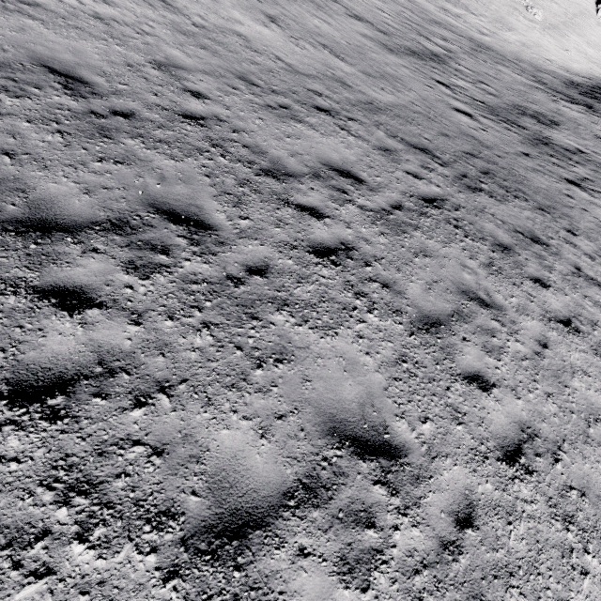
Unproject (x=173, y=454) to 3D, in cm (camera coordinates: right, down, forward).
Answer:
(-123, 148, 289)

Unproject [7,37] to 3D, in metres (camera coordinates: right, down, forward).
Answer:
(-5.53, -4.96, 5.66)

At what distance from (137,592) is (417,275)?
5.64 metres

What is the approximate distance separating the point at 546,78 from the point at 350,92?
33432mm

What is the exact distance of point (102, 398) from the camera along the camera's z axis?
2953 millimetres

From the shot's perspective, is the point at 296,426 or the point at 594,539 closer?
the point at 296,426

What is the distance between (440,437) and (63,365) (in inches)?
178

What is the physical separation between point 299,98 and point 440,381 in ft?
27.6

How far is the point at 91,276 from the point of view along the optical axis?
362 centimetres

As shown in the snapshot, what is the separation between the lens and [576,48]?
4322cm

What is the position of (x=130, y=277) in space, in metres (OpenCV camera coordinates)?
(-2.14, -0.29, 3.78)

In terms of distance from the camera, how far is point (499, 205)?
8945mm

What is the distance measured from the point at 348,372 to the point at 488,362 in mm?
2800

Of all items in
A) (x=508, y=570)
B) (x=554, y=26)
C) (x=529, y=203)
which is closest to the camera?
(x=508, y=570)

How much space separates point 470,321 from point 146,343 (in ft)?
17.6

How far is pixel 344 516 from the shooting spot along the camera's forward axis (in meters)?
3.14

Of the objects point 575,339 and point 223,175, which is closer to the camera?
point 223,175

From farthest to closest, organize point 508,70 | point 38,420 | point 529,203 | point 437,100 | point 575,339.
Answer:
point 508,70, point 437,100, point 529,203, point 575,339, point 38,420

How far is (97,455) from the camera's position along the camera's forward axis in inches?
106

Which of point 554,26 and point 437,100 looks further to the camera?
point 554,26

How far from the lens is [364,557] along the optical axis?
3018mm

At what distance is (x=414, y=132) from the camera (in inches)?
399

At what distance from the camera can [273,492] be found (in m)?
3.03
